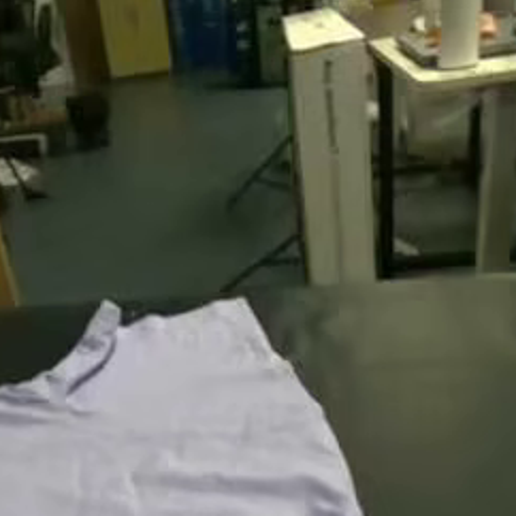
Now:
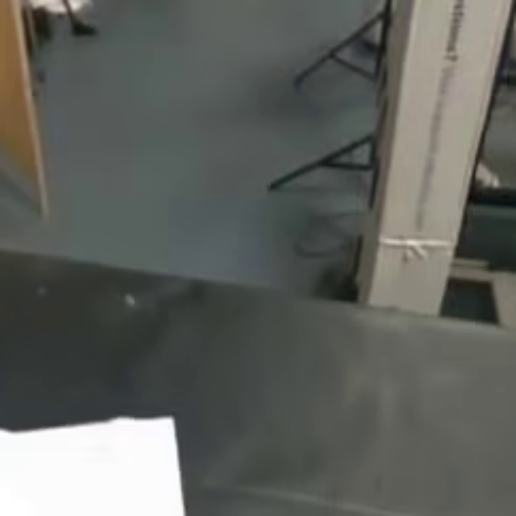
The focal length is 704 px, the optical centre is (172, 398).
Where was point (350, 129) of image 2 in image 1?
[280, 232]
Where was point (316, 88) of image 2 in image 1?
[246, 206]
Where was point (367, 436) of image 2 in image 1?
[290, 344]
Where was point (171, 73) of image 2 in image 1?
[118, 216]
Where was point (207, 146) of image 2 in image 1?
[161, 268]
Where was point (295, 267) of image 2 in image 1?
hidden
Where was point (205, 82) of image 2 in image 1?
[149, 217]
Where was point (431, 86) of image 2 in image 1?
[324, 174]
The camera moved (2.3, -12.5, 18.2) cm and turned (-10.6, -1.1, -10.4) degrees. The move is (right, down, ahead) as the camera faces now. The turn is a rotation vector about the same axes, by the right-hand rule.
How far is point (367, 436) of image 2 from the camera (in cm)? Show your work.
Match in image 1: (290, 344)
Lens distortion: small
With the camera's turn undone = (290, 344) rotated by (10.6, 1.1, 10.4) degrees = (328, 234)
Parallax in y = 234 − 436 = -202 px
Pixels from centre = 234 − 398 = -164 px
Depth = (focal length × move down − pixels from centre × move ahead) ÷ parallax = (704 × (-12.5) − (-164) × 18.2) ÷ (-202) = (-8800 − (-2984.8)) ÷ (-202) = -5815.2 ÷ (-202) = 28.8 cm
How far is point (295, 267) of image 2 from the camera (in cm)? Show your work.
Match in image 1: hidden, so can't triangulate
Estimated depth ≈ 186.3 cm
